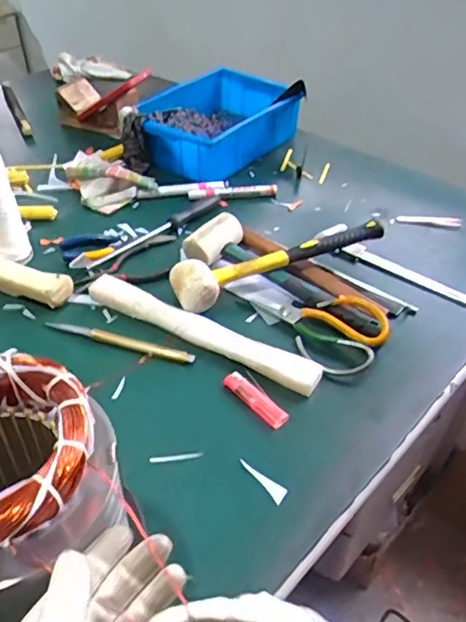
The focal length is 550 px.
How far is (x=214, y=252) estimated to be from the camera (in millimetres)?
716

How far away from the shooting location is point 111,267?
72.0cm

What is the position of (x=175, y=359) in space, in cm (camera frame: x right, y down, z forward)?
(-6.4, 5.4, 60.7)

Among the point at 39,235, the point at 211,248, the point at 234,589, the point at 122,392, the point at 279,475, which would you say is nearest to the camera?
the point at 234,589

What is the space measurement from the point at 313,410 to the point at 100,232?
16.61 inches

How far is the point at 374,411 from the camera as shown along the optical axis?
22.44 inches

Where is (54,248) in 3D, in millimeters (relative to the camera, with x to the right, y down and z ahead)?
(-251, -88, 766)

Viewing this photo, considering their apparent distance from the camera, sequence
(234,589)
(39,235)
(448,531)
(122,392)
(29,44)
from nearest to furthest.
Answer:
(234,589) < (122,392) < (39,235) < (448,531) < (29,44)

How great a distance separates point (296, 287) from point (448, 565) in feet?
2.973

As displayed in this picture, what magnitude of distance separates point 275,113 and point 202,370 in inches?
22.33

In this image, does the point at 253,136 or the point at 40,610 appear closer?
the point at 40,610

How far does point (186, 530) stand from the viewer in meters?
0.474

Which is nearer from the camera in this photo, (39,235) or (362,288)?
(362,288)

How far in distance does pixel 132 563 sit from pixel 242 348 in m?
0.309

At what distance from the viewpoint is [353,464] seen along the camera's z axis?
52.0cm

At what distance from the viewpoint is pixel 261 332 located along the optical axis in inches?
25.68

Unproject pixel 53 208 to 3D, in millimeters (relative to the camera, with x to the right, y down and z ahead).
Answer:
(-270, -154, 818)

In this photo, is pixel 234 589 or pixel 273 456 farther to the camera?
pixel 273 456

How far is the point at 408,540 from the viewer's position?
1242mm

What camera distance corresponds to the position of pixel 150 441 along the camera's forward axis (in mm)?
532

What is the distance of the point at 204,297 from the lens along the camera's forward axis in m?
0.653

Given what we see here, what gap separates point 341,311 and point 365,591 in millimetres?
816

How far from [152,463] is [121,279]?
0.273 metres
